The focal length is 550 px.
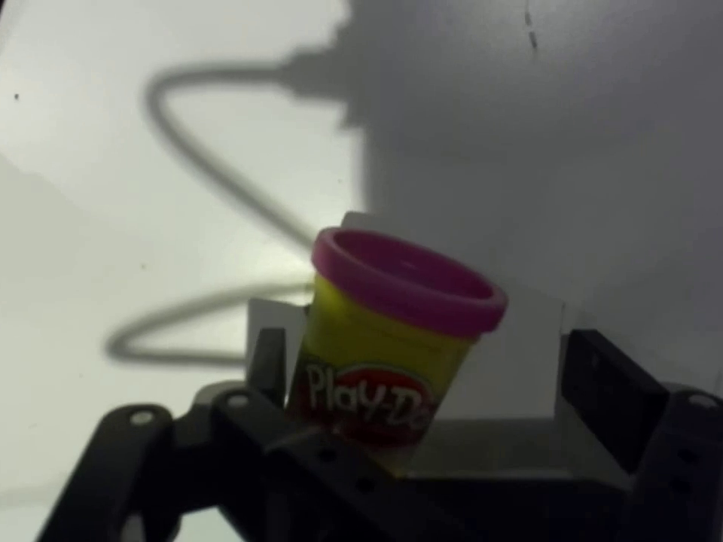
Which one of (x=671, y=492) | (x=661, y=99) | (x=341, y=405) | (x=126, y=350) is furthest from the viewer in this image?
(x=126, y=350)

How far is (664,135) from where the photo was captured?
15.8 centimetres

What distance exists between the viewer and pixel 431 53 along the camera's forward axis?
0.527 ft

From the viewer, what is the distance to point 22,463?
0.609 feet

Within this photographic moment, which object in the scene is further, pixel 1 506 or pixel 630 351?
pixel 1 506

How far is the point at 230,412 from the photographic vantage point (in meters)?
0.111

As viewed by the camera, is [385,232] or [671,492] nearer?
[671,492]

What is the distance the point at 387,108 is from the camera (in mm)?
163

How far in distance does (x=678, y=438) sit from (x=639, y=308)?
0.070 m

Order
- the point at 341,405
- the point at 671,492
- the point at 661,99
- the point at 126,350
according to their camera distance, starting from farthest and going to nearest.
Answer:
the point at 126,350, the point at 661,99, the point at 341,405, the point at 671,492

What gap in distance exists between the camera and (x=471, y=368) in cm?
17.0

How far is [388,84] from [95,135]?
9.3 centimetres

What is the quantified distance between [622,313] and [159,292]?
0.141 metres

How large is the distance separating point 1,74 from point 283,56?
0.092 m

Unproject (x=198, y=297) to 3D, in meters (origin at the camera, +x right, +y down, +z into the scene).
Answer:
(-0.053, 0.009, 0.174)

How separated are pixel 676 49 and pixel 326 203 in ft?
0.340

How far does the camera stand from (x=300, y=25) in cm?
16.2

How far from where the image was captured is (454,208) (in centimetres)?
16.5

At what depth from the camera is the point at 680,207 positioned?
16.0cm

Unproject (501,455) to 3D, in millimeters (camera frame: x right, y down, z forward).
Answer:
(43, 57, 173)

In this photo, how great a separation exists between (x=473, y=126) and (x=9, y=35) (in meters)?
0.147

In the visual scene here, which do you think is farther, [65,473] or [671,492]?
[65,473]

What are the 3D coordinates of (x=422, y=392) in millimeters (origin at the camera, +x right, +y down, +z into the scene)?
(14, 28, 129)
